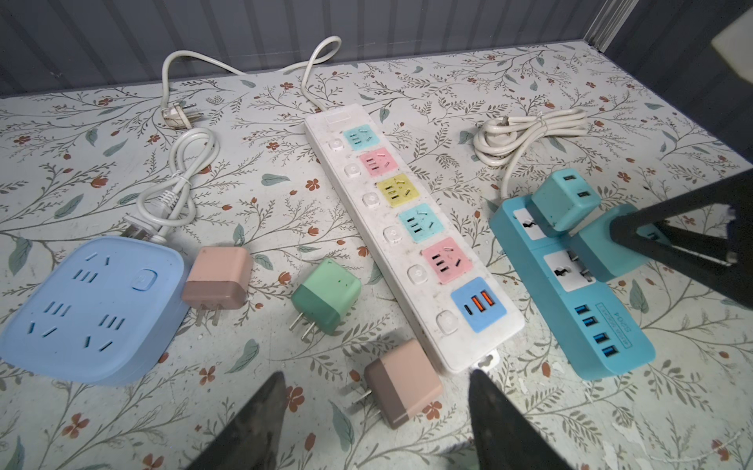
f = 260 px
Operator: If you nudge a selection box from the white power strip to the teal socket block located at (325, 296) on this image using arrow keys, do you press left or right?
Robot: left
Operator: Going to the teal socket block located at (325, 296) after the white power strip, would the gripper head left or right?
Robot: left
